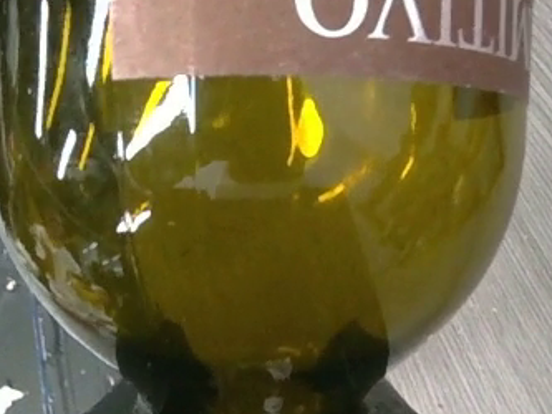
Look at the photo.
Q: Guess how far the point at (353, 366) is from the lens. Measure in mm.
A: 91 millimetres
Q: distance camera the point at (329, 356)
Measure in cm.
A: 8.8 centimetres
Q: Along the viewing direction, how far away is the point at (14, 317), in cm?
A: 49.1 centimetres
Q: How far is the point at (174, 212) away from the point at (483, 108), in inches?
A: 1.5 inches
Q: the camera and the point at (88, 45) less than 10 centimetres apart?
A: yes
